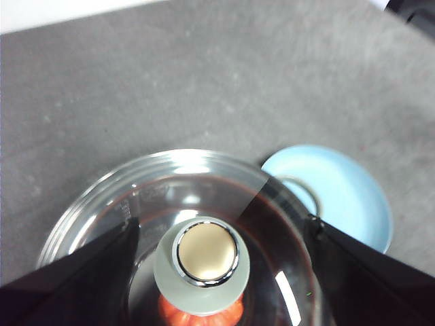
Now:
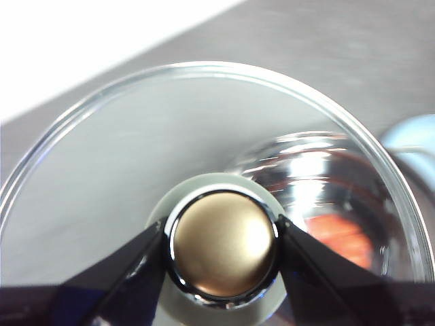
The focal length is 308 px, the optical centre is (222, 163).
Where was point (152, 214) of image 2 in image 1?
moved
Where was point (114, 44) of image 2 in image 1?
out of view
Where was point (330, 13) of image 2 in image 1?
[207, 36]
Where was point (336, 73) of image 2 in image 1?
[212, 94]
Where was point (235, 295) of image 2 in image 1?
moved
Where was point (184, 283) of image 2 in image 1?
moved
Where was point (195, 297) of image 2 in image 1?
moved
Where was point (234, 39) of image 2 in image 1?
[102, 42]
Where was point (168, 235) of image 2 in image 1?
moved
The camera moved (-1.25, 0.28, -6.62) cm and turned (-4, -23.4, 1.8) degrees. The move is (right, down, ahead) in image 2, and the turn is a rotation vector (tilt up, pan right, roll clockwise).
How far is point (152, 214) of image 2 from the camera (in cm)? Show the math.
In image 1: it moved, so can't triangulate
Depth ≈ 13.4 cm
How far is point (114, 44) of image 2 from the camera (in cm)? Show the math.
In image 1: out of view, so can't triangulate
Depth ≈ 67.7 cm
